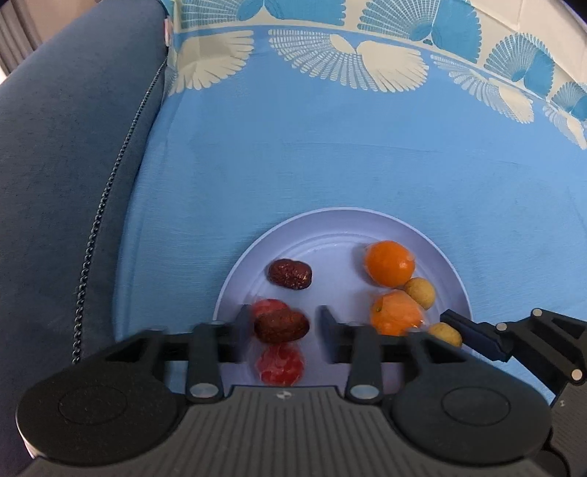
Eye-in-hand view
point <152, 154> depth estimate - 0.258 m
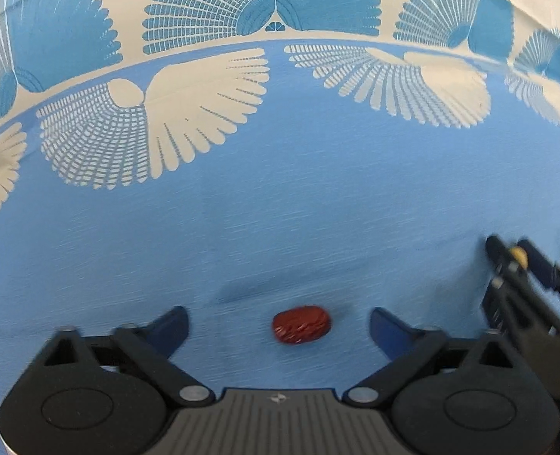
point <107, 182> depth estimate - 0.213 m
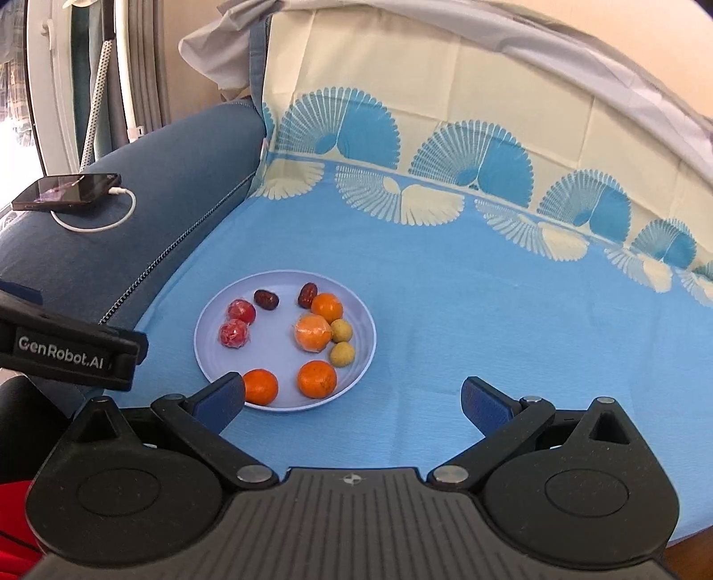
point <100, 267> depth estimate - 0.290 m
